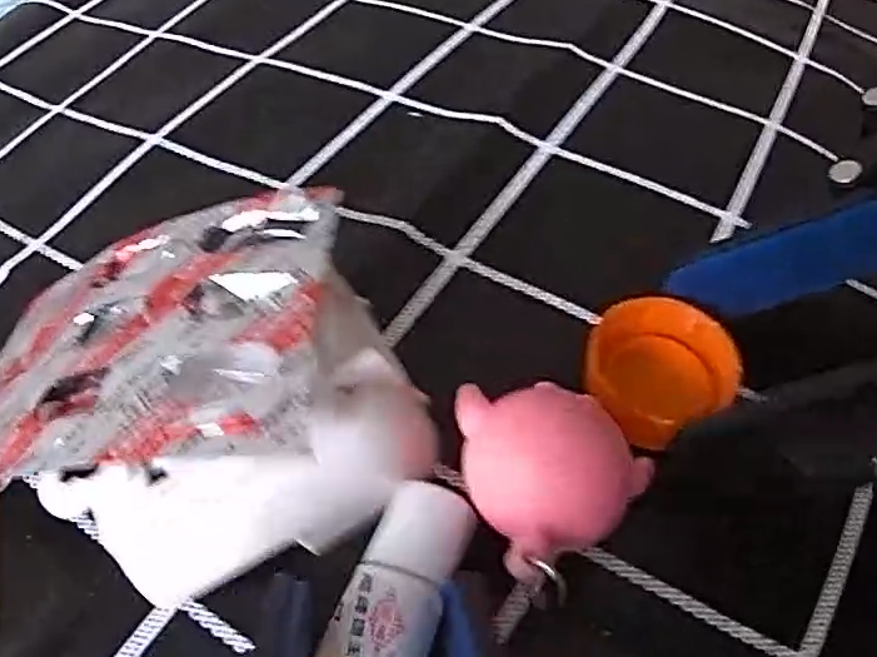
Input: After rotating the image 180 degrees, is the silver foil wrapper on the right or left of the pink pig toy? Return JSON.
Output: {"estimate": "right"}
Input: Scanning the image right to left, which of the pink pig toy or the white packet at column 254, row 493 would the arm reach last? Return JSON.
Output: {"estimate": "the white packet"}
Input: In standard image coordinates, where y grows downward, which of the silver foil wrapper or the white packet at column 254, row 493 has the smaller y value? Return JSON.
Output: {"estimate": "the silver foil wrapper"}
